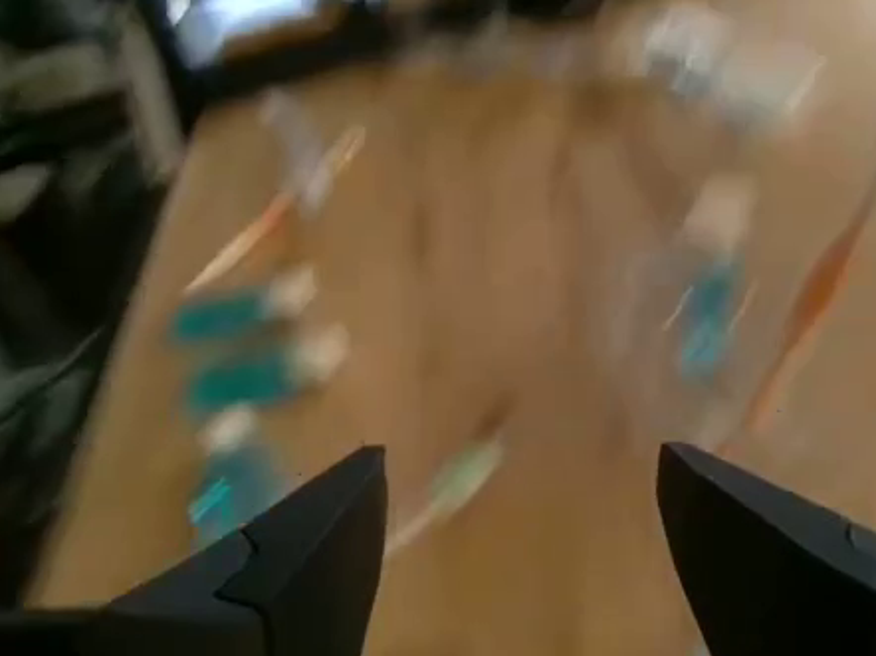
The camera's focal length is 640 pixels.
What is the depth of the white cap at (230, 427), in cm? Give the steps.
Physical size ≈ 3.3 cm
Edges: (202, 442), (254, 416)
Apparent size = √((254 − 202)² + (442 − 416)²) = 58 px
Depth = focal length × physical size ÷ apparent size = 640 × 3.3 ÷ 58 = 36.4 cm
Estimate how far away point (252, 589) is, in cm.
6.0
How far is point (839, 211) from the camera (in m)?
0.361
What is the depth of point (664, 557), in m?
0.268
